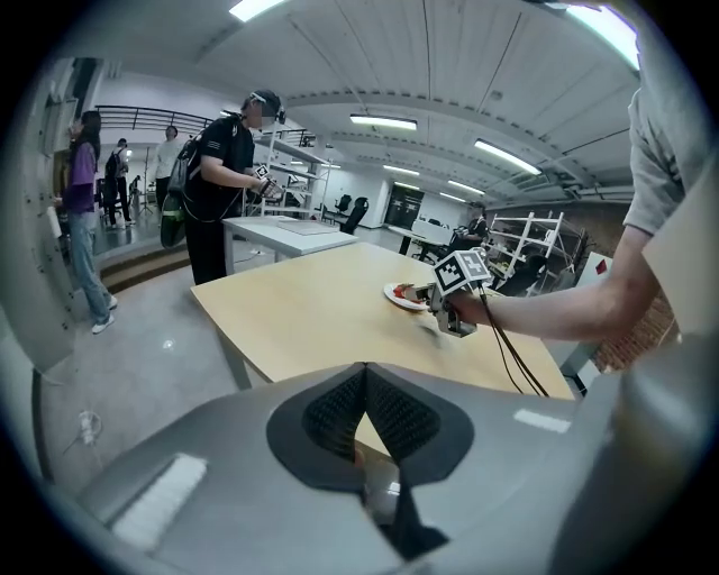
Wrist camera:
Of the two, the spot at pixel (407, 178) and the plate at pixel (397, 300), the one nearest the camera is the plate at pixel (397, 300).
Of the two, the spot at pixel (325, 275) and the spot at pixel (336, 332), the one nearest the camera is the spot at pixel (336, 332).
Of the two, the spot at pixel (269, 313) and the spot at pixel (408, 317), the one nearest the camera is the spot at pixel (269, 313).
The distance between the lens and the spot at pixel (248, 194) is 264.4 centimetres.
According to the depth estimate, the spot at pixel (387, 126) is 285.8 centimetres from the camera.
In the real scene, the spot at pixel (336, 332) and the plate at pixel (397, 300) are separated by 22.2 centimetres, point to point.
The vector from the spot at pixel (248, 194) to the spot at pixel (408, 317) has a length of 362.1 centimetres.
